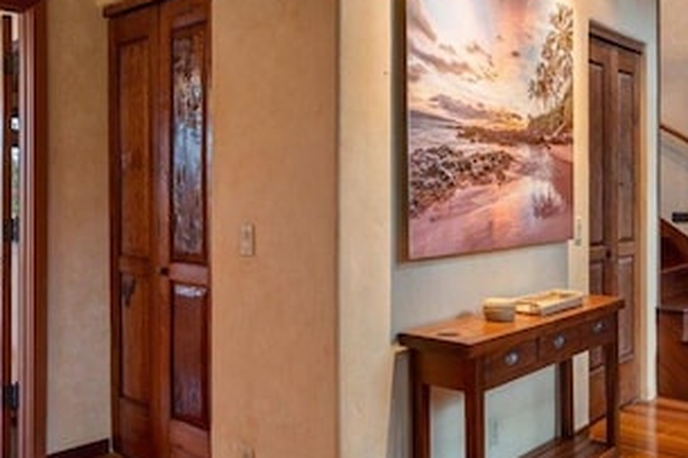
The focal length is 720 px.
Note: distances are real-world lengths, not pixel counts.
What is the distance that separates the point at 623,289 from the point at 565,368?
962 mm

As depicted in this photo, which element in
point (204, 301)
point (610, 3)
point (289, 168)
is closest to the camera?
point (289, 168)

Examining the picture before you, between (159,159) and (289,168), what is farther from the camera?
(159,159)

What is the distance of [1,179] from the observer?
11.3ft

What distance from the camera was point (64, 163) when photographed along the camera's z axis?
3475 mm

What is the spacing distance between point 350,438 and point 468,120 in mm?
1293

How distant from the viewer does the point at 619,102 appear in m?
4.09

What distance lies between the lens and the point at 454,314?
113 inches

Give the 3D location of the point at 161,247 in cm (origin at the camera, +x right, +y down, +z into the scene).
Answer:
(-82, 8, 332)

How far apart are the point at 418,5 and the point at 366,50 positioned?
299 millimetres

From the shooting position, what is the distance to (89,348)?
3.61m

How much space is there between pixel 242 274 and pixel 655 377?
2.99 meters

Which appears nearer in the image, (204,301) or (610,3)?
(204,301)

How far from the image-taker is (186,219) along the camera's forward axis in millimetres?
3177

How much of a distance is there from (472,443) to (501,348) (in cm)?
34

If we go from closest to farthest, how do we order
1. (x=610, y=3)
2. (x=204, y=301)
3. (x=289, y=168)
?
(x=289, y=168) → (x=204, y=301) → (x=610, y=3)

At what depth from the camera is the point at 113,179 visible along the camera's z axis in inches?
143

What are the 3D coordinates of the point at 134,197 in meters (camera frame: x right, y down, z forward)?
(-1.00, -0.16, 3.53)

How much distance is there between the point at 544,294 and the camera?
3259 millimetres

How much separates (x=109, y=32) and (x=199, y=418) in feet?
6.28

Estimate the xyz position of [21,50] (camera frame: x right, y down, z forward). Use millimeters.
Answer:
(-1477, -828, 3396)

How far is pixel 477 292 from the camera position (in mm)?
2986
